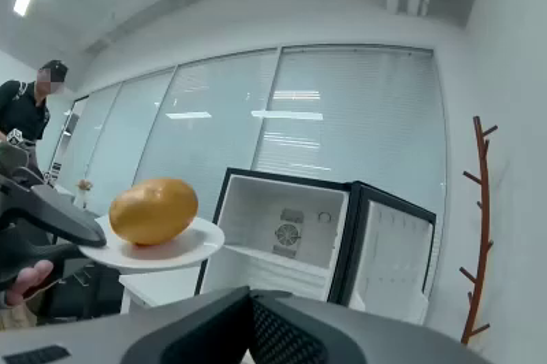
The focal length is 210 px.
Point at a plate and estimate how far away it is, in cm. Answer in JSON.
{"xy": [200, 240], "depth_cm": 20.2}
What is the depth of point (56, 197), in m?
0.137
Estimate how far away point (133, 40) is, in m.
2.589
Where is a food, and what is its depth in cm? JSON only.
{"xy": [157, 208], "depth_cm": 17.0}
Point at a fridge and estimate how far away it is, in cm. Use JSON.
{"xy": [349, 245], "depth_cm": 45.4}
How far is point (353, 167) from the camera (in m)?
1.003
